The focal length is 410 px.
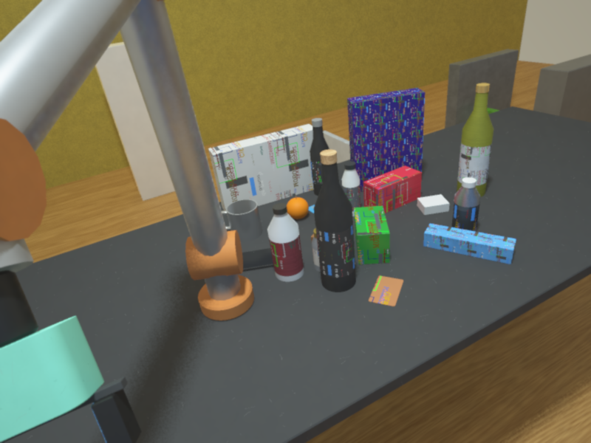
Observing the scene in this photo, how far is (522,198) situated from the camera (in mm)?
1107

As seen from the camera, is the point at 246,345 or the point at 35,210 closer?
the point at 35,210

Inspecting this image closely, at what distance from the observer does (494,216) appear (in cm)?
104.5

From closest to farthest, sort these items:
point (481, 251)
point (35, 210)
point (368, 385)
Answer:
1. point (35, 210)
2. point (368, 385)
3. point (481, 251)

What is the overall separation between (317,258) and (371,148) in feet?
1.418

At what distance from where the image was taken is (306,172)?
1.259 m

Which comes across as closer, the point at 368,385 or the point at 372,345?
the point at 368,385

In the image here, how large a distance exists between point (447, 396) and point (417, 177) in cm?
73.8

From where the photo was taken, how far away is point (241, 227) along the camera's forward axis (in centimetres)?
105.7

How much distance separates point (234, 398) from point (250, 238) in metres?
0.476

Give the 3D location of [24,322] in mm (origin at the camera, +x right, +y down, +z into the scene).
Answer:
(-188, 70, 282)

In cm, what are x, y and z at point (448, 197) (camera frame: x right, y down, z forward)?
(43.5, -6.8, 115.7)

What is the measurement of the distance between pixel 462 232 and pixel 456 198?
80 mm

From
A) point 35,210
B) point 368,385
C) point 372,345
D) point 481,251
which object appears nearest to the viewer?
point 35,210

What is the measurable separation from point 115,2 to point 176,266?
68.8 centimetres

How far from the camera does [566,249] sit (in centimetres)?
90.1

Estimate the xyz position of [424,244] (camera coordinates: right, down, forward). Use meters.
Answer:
(0.306, 0.053, 0.967)

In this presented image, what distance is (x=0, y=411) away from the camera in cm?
26.0

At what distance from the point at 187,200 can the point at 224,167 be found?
1.544 feet

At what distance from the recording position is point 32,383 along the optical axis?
0.862ft

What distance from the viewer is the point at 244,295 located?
0.838 meters

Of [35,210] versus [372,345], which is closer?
[35,210]

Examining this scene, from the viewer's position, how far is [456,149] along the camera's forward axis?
1442mm
